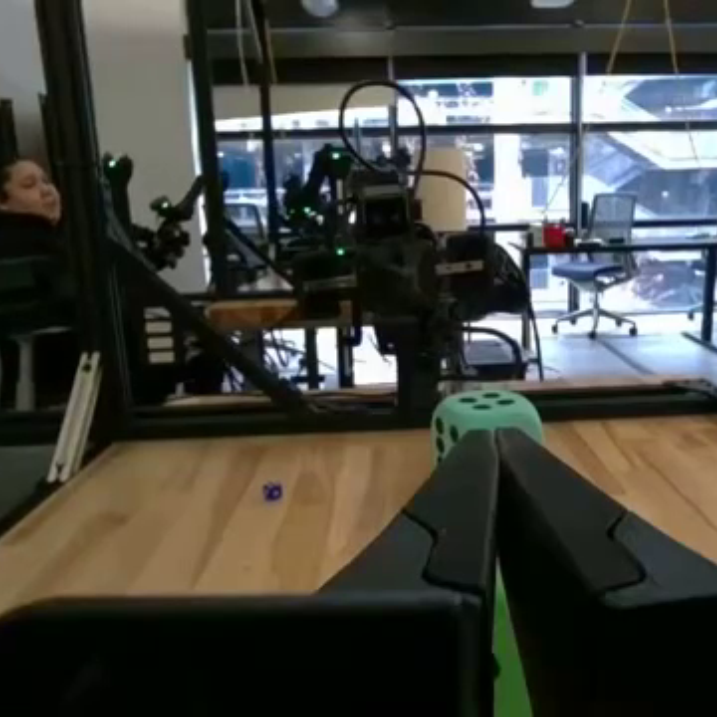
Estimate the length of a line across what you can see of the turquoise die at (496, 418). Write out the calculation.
Physical size: about 10.2 cm
Edges: (430, 430), (536, 411)
Size in the image = sqrt((536 - 430)^2 + (430 - 411)^2) = 108 px
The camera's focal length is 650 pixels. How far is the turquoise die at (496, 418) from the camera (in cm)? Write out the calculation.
Distance from the camera = focal length * physical size / size in the image = 650 * 10.2 / 108 = 61.4 cm
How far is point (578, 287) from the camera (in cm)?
471.7
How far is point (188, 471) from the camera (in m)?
0.666
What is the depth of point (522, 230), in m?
4.691
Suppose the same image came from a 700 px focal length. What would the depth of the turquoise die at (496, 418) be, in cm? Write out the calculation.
Distance from the camera = focal length * physical size / size in the image = 700 * 10.2 / 108 = 66.1 cm
